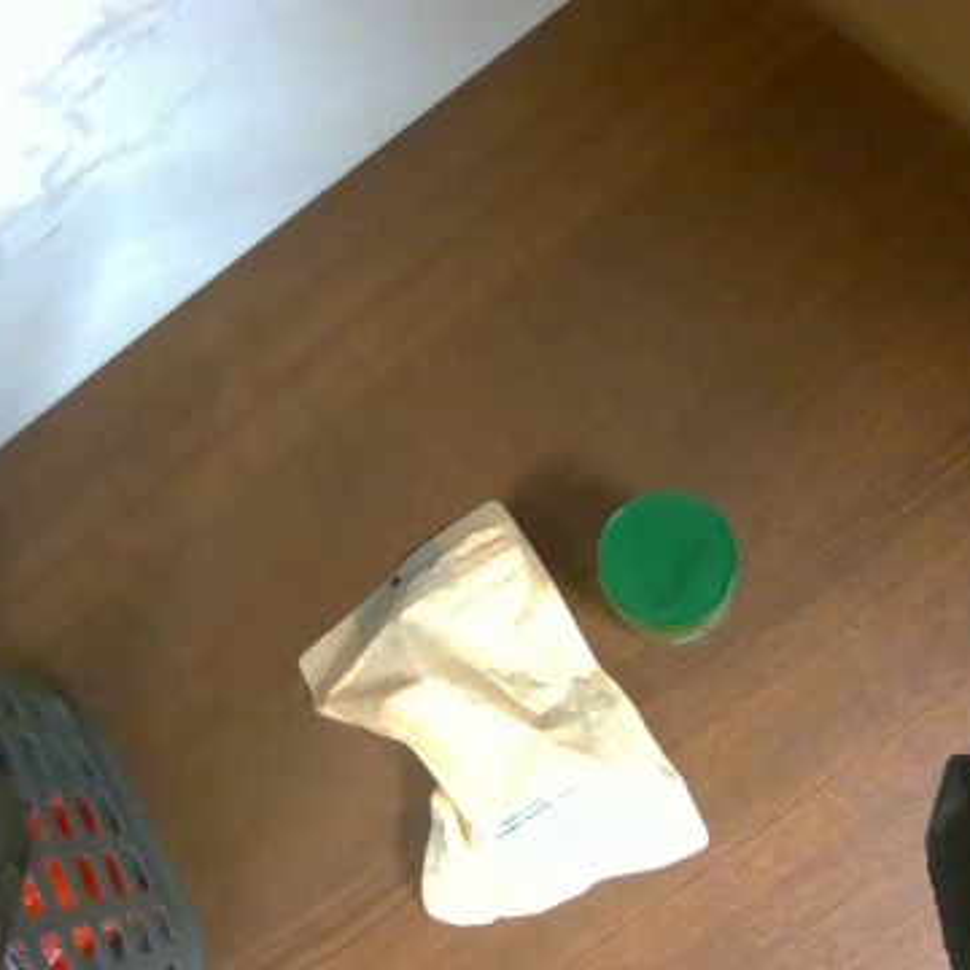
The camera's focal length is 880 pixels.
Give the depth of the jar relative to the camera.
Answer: 41.4 cm
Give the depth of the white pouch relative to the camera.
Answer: 44.9 cm
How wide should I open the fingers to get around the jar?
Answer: 6.5 cm
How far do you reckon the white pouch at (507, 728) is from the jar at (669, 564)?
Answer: 12.1 cm
